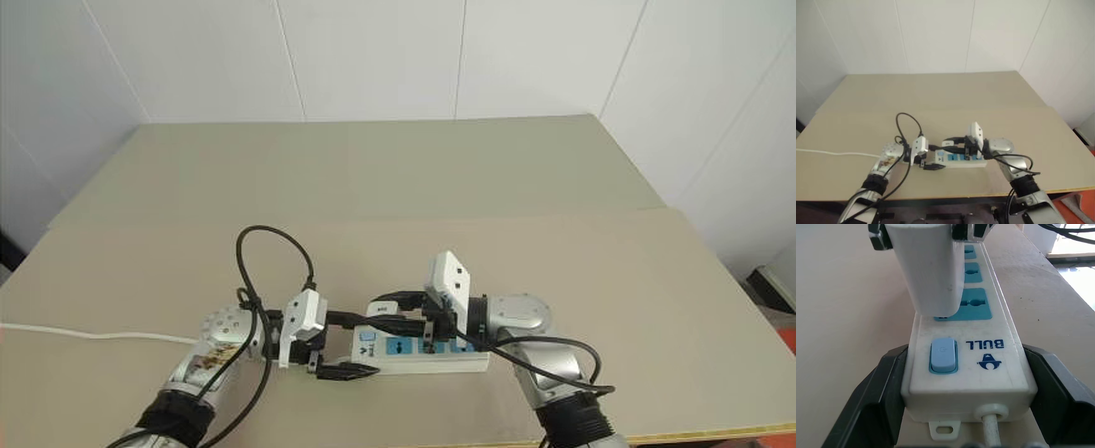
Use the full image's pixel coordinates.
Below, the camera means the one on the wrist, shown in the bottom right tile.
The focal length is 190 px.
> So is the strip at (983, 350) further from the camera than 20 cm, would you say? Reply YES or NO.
NO
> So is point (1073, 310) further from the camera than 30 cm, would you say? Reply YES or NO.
NO
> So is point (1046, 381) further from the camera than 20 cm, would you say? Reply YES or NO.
NO
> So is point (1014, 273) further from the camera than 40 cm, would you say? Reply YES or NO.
NO
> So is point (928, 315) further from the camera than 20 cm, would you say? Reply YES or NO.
NO
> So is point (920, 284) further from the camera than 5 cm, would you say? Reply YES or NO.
YES
